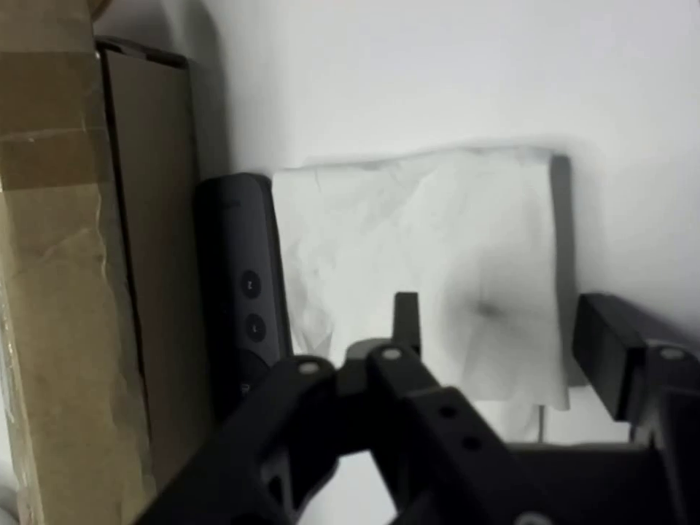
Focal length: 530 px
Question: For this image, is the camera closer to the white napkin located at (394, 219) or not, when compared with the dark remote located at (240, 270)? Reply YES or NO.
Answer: YES.

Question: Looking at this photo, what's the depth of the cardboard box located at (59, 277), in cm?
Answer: 20.9

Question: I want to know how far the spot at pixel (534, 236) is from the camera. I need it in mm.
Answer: 171

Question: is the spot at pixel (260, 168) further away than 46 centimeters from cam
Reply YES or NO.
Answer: NO.

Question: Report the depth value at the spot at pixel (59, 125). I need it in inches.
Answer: 8.1

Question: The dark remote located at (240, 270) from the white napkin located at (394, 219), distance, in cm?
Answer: 8.2

